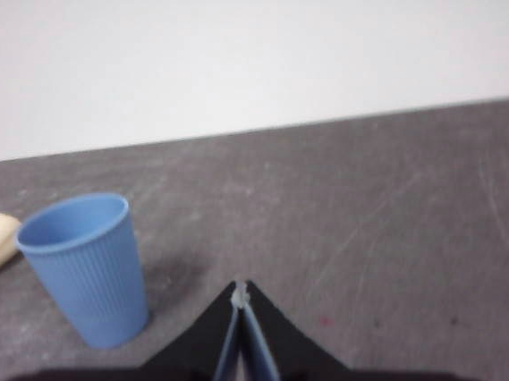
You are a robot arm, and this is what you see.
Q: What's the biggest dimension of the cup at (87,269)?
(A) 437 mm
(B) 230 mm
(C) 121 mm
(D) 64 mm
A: C
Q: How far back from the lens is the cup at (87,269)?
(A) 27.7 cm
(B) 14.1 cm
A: A
